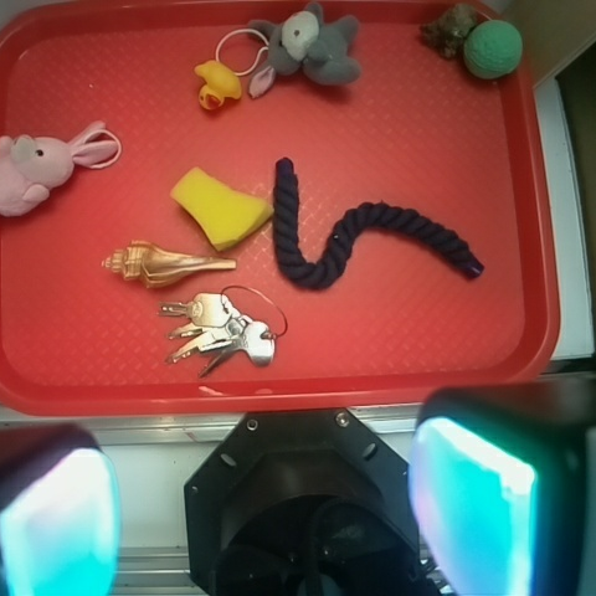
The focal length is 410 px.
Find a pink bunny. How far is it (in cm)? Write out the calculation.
Location: (16, 180)
Opposite edges: (17, 138), (49, 194)
Span in the image = sqrt((49 - 17)**2 + (194 - 138)**2) = 64 px
Actual span ~ 4.0 cm
Distance from the camera = focal length * actual span / span in the image = 410 * 4.0 / 64 = 25.6 cm
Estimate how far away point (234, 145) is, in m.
0.296
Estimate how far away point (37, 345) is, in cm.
28.3
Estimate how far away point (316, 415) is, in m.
0.261
